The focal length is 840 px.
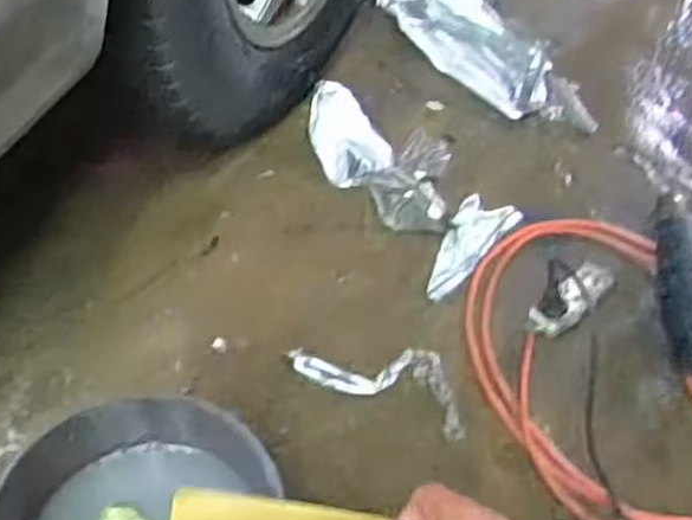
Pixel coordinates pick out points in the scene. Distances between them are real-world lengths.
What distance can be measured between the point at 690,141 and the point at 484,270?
1.269ft

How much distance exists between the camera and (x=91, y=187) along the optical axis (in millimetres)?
1049

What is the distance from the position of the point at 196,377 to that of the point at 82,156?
0.319m

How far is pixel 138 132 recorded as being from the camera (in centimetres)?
107.9

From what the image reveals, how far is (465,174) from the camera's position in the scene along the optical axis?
1.146 m

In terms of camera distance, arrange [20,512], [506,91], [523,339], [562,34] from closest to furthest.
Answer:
[20,512] → [523,339] → [506,91] → [562,34]

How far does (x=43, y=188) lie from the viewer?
1.026 meters

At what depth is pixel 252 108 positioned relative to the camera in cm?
107.1

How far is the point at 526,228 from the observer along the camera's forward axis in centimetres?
108.6

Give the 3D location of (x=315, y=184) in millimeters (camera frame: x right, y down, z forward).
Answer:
(-43, -105, 1152)

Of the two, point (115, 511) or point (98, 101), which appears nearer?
point (115, 511)

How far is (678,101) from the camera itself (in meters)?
1.241

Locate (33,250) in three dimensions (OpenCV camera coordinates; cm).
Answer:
(-38.1, -1.1, 100.8)

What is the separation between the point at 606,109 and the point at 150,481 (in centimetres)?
92.9

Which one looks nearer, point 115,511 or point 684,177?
point 115,511

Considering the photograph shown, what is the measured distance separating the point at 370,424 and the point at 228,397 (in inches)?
6.65

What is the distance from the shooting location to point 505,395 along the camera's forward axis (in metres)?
0.961

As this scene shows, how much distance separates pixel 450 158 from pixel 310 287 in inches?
10.73

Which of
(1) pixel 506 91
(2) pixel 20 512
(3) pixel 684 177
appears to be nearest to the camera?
(2) pixel 20 512

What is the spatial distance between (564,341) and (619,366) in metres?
0.076

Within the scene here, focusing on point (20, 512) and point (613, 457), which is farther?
point (613, 457)

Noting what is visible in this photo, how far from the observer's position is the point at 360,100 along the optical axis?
125.9 centimetres

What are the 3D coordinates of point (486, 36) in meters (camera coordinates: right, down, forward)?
(0.220, -0.350, 1.306)
